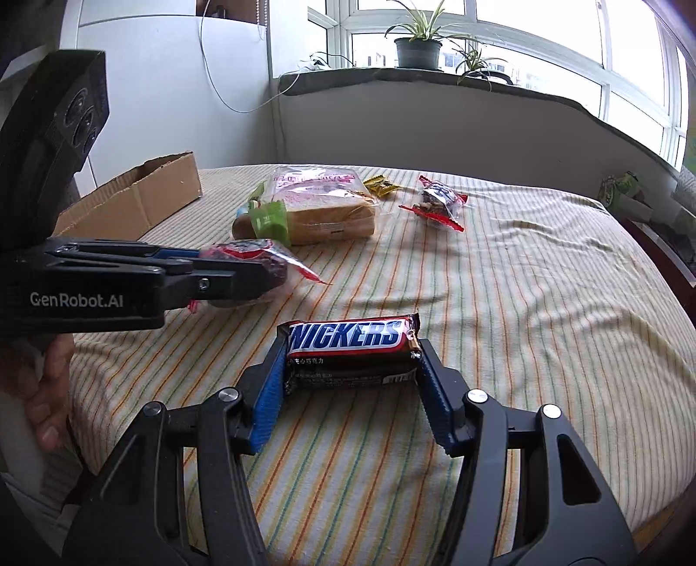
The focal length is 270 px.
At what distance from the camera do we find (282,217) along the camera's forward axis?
17.1 centimetres

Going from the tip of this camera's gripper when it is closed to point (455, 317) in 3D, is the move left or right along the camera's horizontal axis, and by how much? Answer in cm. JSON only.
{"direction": "right", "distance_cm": 5.9}

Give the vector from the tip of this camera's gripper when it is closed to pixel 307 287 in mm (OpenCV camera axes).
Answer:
(-27, -29, 38)

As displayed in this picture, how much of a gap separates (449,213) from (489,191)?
0.14 metres

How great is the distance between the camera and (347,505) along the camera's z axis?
7.1cm

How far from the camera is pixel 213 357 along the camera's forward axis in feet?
0.41

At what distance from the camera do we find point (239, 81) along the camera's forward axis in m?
0.54

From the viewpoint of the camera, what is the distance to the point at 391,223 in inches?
9.18

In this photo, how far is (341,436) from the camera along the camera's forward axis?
0.310 ft

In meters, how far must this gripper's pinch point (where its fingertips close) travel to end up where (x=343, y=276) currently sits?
0.06

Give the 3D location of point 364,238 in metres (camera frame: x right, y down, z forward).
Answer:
(0.012, -0.030, 0.214)

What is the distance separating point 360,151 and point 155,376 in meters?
0.77

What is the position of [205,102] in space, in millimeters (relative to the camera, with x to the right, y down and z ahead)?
(-340, -408, 467)

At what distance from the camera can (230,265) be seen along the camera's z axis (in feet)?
0.39

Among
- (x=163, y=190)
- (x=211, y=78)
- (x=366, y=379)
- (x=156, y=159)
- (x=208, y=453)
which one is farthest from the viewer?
(x=211, y=78)

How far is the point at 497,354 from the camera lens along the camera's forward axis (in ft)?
0.39

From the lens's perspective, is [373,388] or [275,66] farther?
[275,66]

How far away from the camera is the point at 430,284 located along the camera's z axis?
0.544ft

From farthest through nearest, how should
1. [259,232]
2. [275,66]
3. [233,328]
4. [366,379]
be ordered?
[275,66] > [259,232] > [233,328] > [366,379]

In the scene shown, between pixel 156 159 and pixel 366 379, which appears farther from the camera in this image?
pixel 156 159

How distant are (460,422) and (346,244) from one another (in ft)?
0.52

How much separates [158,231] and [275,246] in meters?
0.20

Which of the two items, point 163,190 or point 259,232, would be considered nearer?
point 259,232

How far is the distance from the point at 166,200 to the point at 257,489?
12.40 inches

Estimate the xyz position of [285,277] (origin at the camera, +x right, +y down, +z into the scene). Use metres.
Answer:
(-0.035, 0.002, 0.142)

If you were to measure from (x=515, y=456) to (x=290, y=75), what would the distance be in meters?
0.92

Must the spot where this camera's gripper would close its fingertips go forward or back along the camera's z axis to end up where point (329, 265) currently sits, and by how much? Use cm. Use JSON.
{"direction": "forward", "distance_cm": 5.6}
